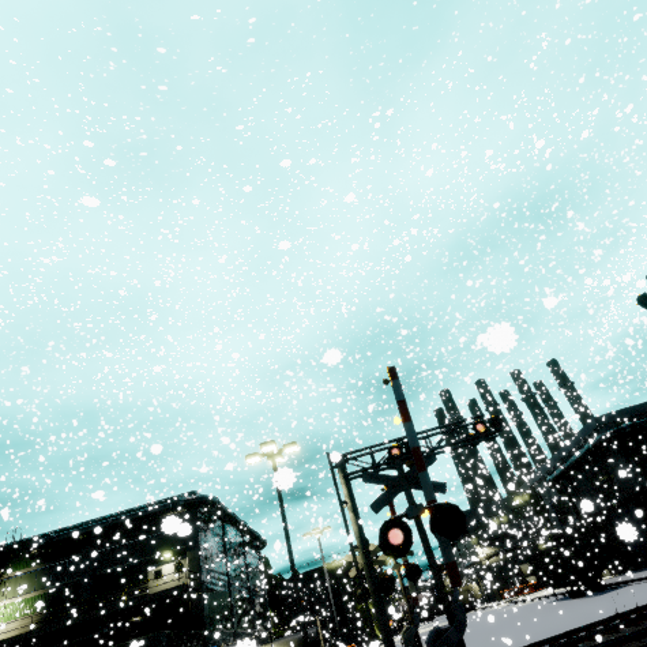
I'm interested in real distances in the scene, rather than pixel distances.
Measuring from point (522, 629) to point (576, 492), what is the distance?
70.4ft

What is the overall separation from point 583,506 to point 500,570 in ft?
281

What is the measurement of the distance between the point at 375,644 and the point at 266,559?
79.6 meters

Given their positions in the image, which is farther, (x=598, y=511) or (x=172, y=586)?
(x=598, y=511)

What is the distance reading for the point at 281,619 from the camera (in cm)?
6833

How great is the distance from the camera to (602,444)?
3266 cm

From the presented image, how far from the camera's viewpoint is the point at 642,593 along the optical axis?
21.4 m

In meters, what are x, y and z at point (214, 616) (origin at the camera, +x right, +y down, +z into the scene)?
(-8.32, 22.99, 33.81)

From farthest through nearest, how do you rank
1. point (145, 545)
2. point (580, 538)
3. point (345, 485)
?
point (145, 545), point (580, 538), point (345, 485)

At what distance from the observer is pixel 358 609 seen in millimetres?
66331

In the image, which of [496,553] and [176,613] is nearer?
[176,613]

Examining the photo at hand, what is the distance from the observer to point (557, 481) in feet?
133

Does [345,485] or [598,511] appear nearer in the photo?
[345,485]

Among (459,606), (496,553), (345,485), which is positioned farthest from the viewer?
(496,553)

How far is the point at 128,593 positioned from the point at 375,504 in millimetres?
32006

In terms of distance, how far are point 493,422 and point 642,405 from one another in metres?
22.7

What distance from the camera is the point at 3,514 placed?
966 cm

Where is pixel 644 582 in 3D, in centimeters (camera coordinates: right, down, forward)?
(2008, 1629, 2566)

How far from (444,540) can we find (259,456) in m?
12.5

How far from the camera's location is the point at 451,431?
2094 cm

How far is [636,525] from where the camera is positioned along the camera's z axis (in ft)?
109

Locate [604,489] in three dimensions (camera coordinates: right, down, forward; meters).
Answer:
(24.55, 14.73, 36.31)

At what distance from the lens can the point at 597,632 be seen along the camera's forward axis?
42.5 feet
